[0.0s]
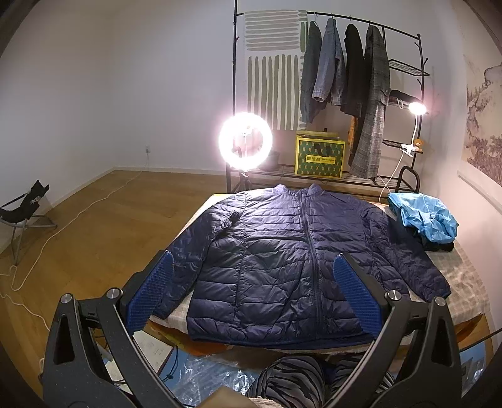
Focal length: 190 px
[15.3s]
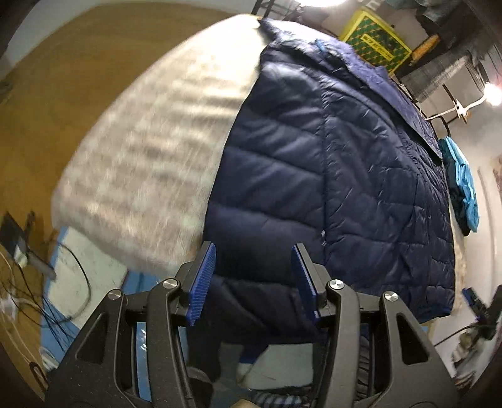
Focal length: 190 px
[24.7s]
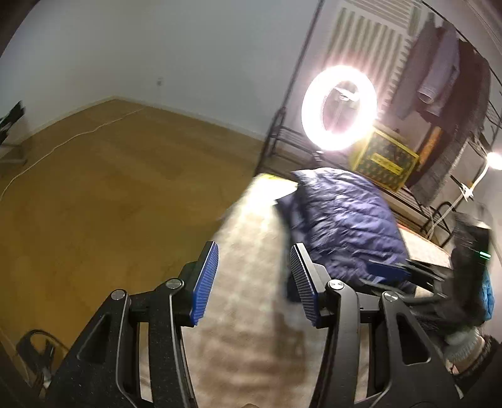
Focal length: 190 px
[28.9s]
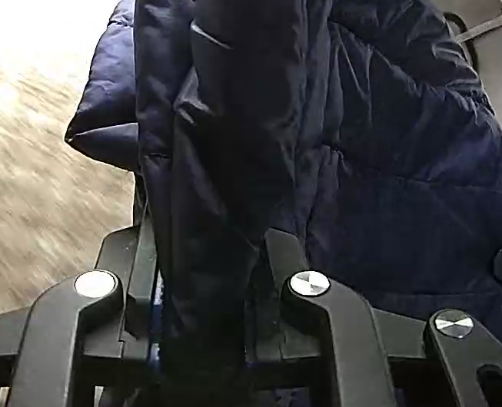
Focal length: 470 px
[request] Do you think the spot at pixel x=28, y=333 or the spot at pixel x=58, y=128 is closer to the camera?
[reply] The spot at pixel x=28, y=333 is closest.
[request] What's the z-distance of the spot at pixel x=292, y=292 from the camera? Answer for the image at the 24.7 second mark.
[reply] I'd estimate 0.29m.
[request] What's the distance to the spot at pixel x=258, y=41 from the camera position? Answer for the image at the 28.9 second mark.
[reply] About 0.08m.
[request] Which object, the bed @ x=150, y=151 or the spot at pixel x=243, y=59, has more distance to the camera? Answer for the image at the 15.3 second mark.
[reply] The spot at pixel x=243, y=59 is further away.
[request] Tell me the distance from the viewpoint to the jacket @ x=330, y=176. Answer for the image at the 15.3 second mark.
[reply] About 0.19m from the camera.
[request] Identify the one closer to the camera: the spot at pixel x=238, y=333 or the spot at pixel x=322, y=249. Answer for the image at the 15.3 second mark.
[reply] The spot at pixel x=238, y=333 is closer to the camera.
